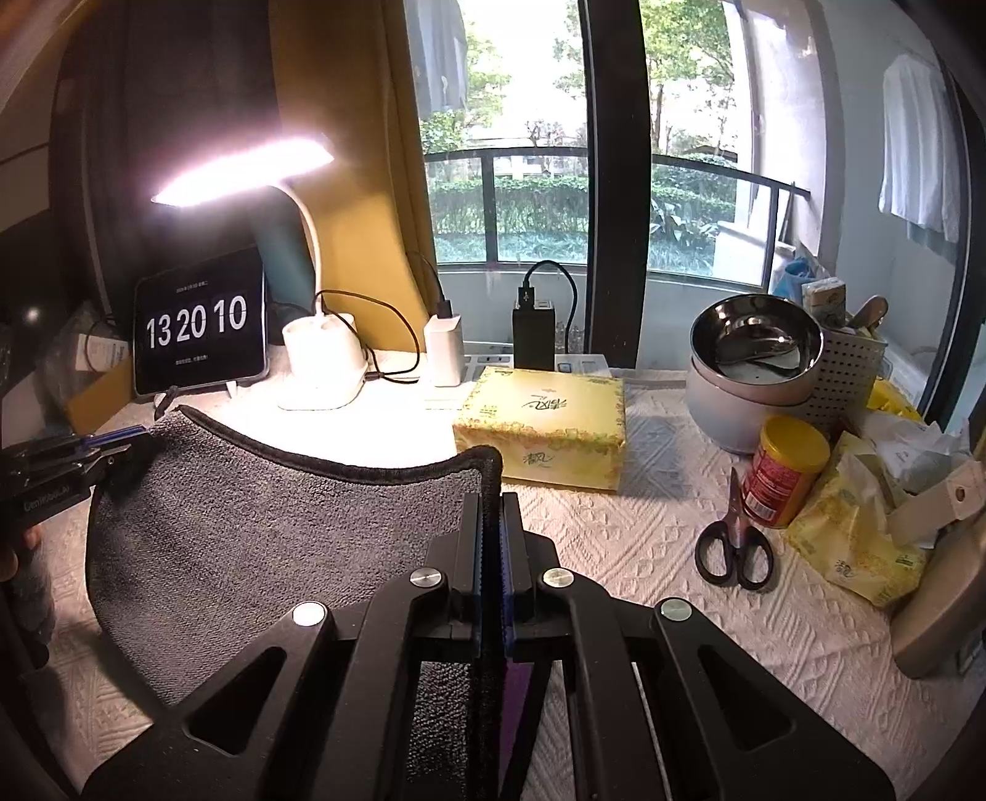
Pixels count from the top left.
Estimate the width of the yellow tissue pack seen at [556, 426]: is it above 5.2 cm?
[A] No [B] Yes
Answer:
B
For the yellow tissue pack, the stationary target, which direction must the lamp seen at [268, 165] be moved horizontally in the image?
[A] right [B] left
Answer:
A
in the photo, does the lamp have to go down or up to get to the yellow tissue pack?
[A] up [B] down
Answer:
B
